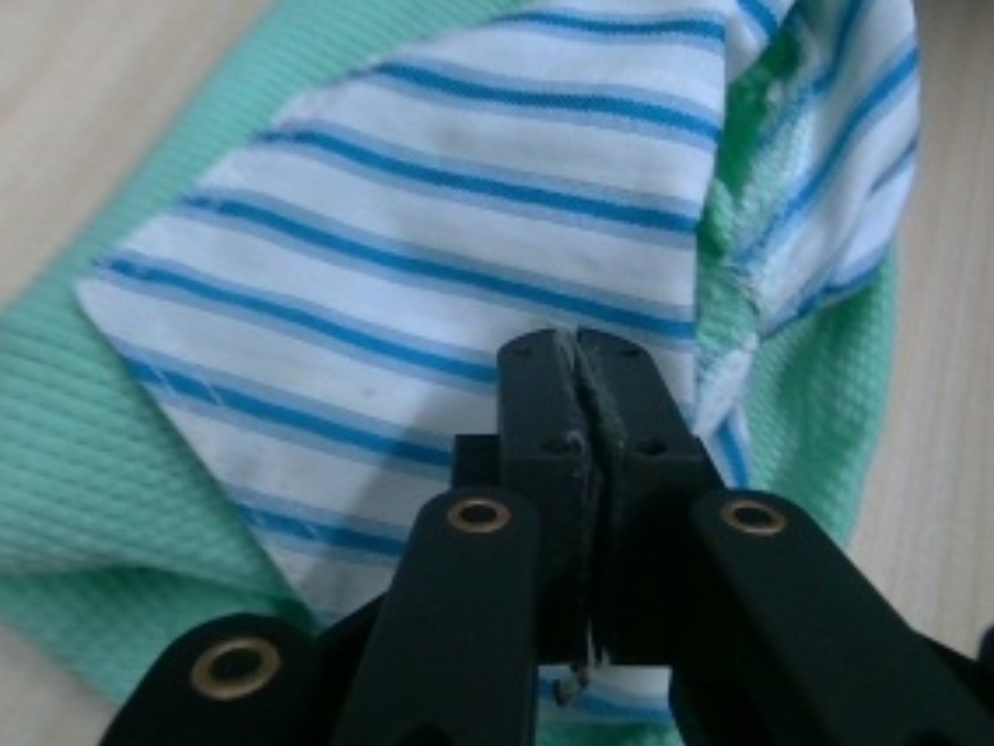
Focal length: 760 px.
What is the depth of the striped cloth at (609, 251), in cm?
11.6
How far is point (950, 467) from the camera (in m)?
0.157
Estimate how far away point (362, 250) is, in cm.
12.7
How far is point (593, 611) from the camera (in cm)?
7.9
